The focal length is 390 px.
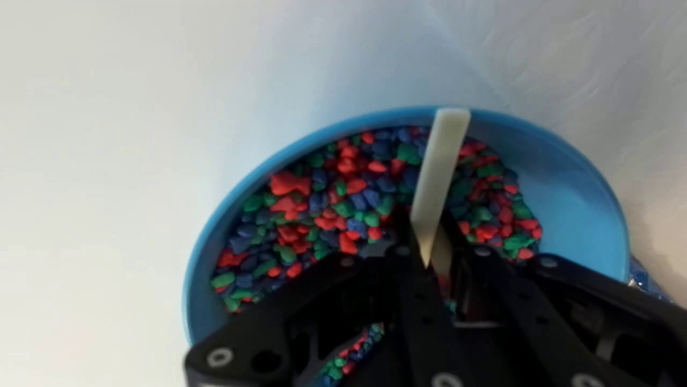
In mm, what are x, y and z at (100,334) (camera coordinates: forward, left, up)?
(236, 147, -83)

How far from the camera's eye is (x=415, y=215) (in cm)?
15.4

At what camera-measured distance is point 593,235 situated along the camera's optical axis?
0.158 m

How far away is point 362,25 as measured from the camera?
16.7 cm

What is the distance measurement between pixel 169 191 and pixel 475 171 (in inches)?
5.78

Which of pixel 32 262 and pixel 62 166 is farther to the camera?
pixel 32 262

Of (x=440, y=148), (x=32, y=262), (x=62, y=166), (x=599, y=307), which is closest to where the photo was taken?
(x=599, y=307)

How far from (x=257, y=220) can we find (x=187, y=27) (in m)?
0.087

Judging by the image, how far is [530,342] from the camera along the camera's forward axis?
0.081 meters

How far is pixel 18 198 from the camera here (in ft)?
0.630

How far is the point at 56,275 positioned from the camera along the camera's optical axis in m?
0.214

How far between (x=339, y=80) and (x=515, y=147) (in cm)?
8.0

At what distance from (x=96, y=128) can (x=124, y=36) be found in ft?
0.146

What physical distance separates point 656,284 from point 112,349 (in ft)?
1.106

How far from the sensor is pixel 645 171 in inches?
8.29

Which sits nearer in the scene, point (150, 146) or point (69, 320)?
point (150, 146)

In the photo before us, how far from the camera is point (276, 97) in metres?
0.178

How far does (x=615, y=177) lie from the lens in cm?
21.1

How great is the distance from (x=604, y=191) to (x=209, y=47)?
163mm

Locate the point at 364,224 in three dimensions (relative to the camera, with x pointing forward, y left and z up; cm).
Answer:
(16.4, -0.7, -1.2)

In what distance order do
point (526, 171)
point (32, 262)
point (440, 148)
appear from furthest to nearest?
point (32, 262) > point (526, 171) > point (440, 148)

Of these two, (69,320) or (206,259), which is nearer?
(206,259)

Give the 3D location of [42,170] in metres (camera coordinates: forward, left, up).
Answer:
(0.187, 0.144, 0.012)
